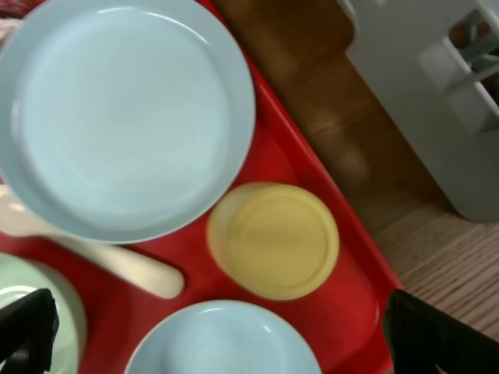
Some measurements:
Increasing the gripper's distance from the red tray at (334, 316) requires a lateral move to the left.
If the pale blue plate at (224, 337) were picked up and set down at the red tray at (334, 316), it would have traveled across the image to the right.
